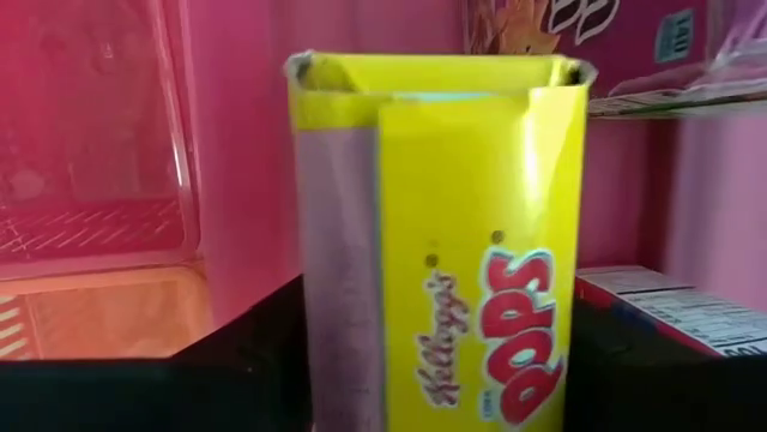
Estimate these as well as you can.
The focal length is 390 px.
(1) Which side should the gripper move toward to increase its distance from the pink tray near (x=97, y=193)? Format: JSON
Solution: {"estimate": "right"}
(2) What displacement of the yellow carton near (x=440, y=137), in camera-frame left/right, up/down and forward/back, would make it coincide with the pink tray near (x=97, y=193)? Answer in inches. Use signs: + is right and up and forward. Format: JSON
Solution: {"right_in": -5.1, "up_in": 0.0, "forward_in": 4.6}
